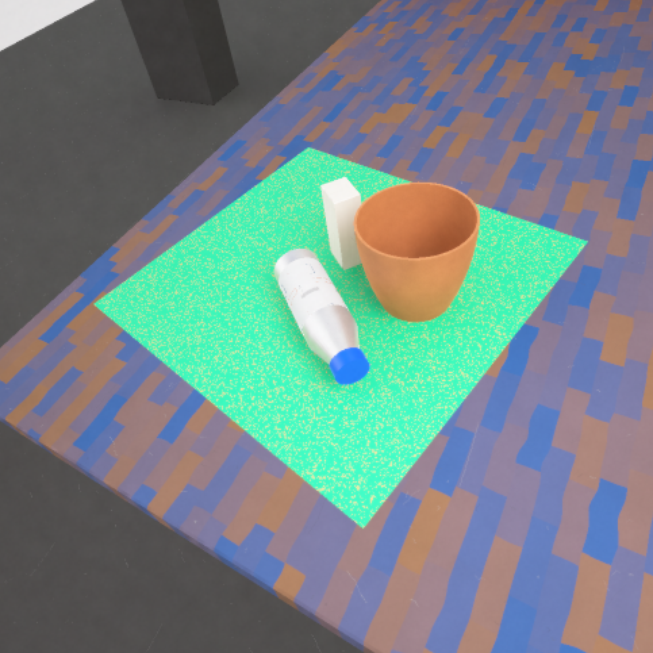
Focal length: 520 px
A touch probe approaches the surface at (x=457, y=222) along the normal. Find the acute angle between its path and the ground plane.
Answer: 7 degrees
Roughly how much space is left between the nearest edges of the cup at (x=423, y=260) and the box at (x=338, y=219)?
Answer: 1.8 cm
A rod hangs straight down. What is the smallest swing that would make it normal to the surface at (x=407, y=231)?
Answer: 79 degrees
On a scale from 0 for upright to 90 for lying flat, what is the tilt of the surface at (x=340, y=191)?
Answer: 90 degrees
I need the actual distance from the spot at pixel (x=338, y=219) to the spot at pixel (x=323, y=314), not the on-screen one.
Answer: 10.1 cm
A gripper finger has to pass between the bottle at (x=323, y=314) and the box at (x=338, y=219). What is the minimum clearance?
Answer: 2.4 cm
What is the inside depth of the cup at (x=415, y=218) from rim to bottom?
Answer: 8.9 cm
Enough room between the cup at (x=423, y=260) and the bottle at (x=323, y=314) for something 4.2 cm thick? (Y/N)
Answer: N
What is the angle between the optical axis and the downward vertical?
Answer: 41 degrees
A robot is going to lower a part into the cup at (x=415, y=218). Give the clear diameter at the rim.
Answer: 9.5 cm
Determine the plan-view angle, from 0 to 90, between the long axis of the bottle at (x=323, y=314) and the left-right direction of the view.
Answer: 68 degrees
